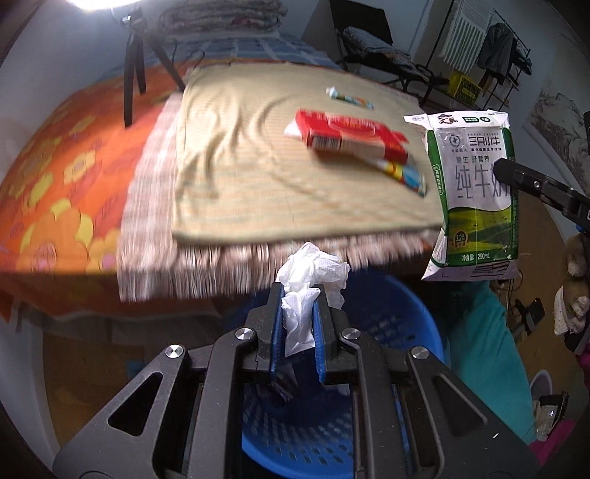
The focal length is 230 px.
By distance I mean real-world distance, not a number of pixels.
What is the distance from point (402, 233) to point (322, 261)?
14.0 cm

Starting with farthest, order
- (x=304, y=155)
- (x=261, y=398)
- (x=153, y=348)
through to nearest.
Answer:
(x=153, y=348), (x=261, y=398), (x=304, y=155)

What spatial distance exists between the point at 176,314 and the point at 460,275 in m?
0.354

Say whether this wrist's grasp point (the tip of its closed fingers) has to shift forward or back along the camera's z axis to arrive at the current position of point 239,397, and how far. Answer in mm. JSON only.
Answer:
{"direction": "back", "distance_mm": 77}

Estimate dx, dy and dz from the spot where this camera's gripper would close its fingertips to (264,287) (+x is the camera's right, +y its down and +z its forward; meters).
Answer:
(-0.025, 0.008, 0.047)

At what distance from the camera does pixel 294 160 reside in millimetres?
247

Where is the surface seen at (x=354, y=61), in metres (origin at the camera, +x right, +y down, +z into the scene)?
(0.339, -0.988, 1.005)

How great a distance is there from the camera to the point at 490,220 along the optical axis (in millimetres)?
129

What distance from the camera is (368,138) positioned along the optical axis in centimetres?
25.0

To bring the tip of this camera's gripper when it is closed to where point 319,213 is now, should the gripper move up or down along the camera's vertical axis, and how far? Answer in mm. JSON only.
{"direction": "up", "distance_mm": 54}

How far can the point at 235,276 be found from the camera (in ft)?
0.571

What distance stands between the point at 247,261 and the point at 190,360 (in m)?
0.115

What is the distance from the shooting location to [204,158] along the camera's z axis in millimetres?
209

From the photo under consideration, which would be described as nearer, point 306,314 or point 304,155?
point 306,314

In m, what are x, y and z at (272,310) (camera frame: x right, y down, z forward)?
(-0.010, 0.033, 0.094)

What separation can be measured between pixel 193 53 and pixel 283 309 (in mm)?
1007

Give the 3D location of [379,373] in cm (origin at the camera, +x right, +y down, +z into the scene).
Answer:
(2.6, 4.4, 5.7)

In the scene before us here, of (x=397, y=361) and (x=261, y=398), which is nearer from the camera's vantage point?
(x=397, y=361)

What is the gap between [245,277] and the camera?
0.175 metres

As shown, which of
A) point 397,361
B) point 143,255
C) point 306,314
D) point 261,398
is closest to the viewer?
point 397,361

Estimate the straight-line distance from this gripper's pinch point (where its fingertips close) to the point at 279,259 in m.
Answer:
0.057

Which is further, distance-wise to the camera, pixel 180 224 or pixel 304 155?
pixel 304 155

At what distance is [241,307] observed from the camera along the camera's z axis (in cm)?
21.6

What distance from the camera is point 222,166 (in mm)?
219

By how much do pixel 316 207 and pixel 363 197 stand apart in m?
0.058

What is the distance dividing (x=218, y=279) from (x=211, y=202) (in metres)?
0.071

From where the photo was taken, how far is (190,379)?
2.39 inches
